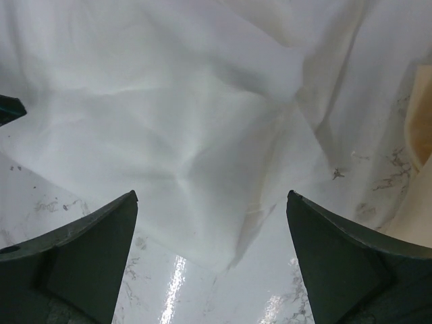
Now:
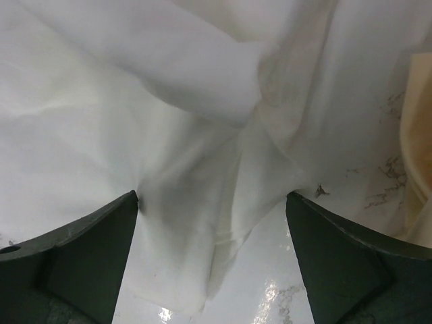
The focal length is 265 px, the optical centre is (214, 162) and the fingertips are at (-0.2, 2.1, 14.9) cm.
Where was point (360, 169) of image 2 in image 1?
[370, 157]
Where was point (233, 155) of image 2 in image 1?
[269, 137]
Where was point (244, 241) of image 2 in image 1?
[269, 213]
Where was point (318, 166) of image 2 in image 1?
[337, 152]
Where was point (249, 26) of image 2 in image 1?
[293, 39]
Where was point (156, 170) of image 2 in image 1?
[206, 144]
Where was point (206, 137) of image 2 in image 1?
[252, 119]
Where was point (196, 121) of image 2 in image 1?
[249, 103]
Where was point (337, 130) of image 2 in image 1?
[354, 124]
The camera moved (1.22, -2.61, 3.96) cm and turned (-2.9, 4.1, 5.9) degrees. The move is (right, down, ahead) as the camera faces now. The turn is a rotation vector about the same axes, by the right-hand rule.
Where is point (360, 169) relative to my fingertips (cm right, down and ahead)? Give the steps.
Match in image 1: (370, 157)
Lens distortion: small
With the camera's turn undone = (370, 157) rotated by (2.9, -4.1, -5.9) degrees = (344, 129)
Parallax in y = 129 - 169 = -40 px
Pixels from centre = 129 - 162 = -33 px
Depth = (focal length * move down - pixels from centre * move ahead) / parallax = (265 * (-2.61) - (-33) * 3.96) / (-40) = (-691.65 - (-130.68)) / (-40) = -560.97 / (-40) = 14.0 cm
Right of the camera = (x - centre x) * depth / focal length = (360 - 214) * 14.0 / 265 = 7.7 cm
Down from the camera = (y - centre y) * depth / focal length = (169 - 162) * 14.0 / 265 = 0.4 cm
From the fingertips = (right, down, depth) - fingertips = (7.7, 0.4, 14.0) - (-0.2, 2.1, 14.9) = (7.9, -1.7, -0.9) cm
Would the fingertips close on that exact spot? no
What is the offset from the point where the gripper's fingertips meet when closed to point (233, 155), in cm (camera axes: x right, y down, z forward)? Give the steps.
Match in image 1: (269, 137)
Lens distortion: small
With the camera's turn undone = (269, 137) rotated by (2.9, -4.1, -5.9) degrees = (246, 119)
Parallax in y = 119 - 155 = -36 px
Pixels from centre = 119 - 162 = -43 px
Depth = (focal length * move down - pixels from centre * move ahead) / parallax = (265 * (-2.61) - (-43) * 3.96) / (-36) = (-691.65 - (-170.28)) / (-36) = -521.37 / (-36) = 14.5 cm
Right of the camera = (x - centre x) * depth / focal length = (233 - 214) * 14.5 / 265 = 1.0 cm
Down from the camera = (y - centre y) * depth / focal length = (155 - 162) * 14.5 / 265 = -0.4 cm
From the fingertips = (right, down, depth) - fingertips = (1.0, -0.4, 14.5) - (-0.2, 2.1, 14.9) = (1.2, -2.5, -0.4) cm
Would the fingertips close on that exact spot? no
